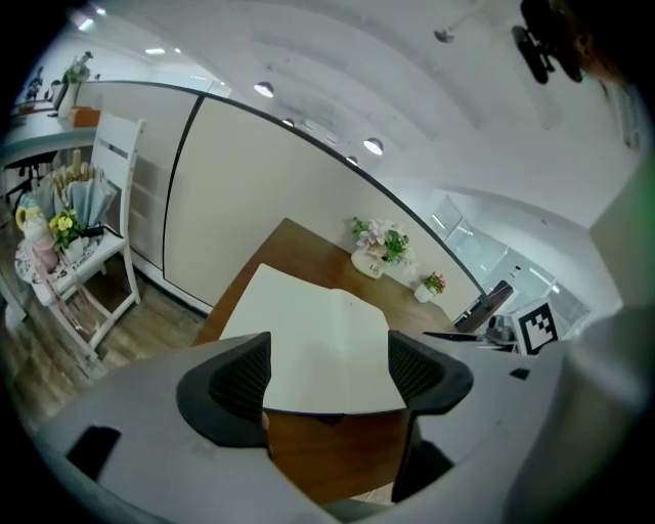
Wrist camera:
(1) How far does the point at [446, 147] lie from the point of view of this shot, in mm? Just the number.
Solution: 2505
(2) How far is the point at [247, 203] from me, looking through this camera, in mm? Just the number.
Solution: 475
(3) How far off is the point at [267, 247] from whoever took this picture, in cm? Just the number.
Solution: 31.1
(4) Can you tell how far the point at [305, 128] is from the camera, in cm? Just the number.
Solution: 421.2
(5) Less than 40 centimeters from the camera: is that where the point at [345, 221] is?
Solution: No
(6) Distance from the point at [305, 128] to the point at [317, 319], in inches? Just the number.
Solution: 239.2
